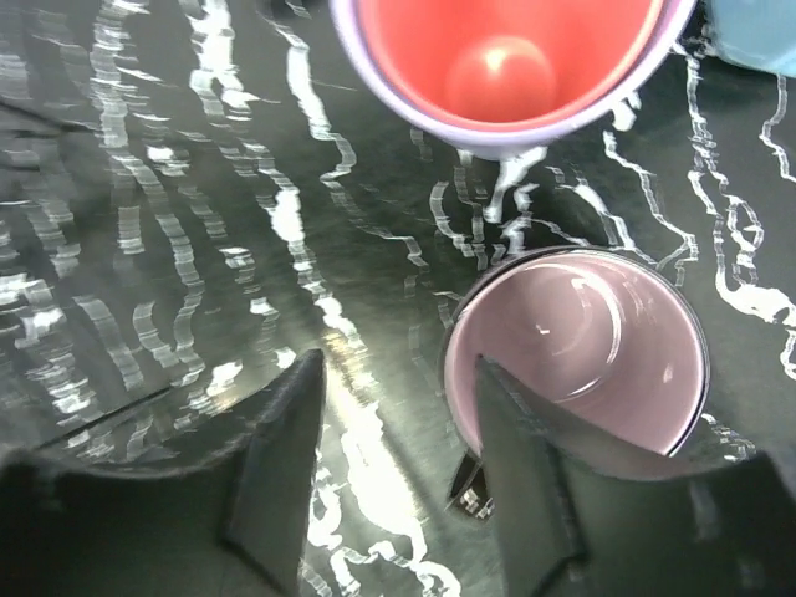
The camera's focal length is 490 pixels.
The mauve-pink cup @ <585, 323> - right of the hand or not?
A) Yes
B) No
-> A)
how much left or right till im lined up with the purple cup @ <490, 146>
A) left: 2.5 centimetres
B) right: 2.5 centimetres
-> B)
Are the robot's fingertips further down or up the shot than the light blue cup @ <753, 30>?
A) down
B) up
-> A)
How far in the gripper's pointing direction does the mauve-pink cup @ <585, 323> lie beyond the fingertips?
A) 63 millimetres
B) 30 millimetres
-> A)
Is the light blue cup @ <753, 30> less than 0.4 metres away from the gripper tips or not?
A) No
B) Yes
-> B)
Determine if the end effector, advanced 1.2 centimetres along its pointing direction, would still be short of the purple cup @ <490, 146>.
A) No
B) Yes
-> B)
